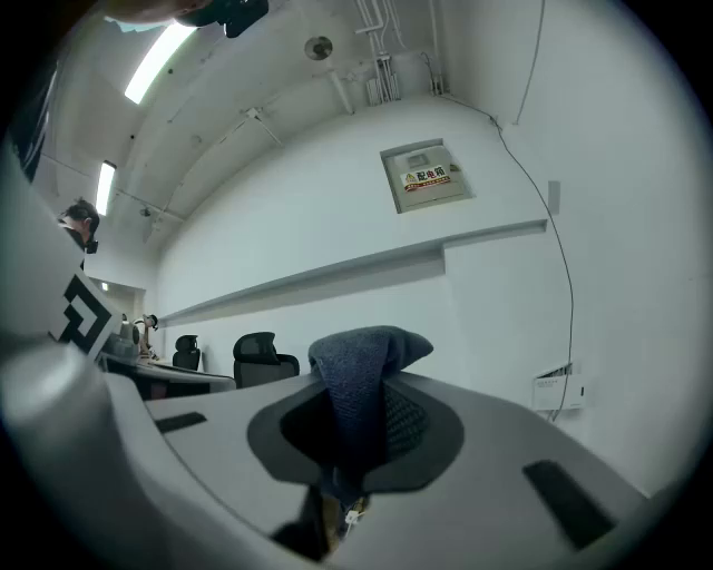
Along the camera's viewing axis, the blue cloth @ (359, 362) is 84 millimetres out.
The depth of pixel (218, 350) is 1331 millimetres.
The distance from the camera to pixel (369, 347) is 91 millimetres.
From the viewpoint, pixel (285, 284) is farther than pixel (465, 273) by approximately 396 millimetres.
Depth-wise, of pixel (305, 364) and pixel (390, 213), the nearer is pixel (390, 213).
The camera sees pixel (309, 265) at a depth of 958 millimetres.
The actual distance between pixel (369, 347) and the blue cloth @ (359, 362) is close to 10 millimetres.
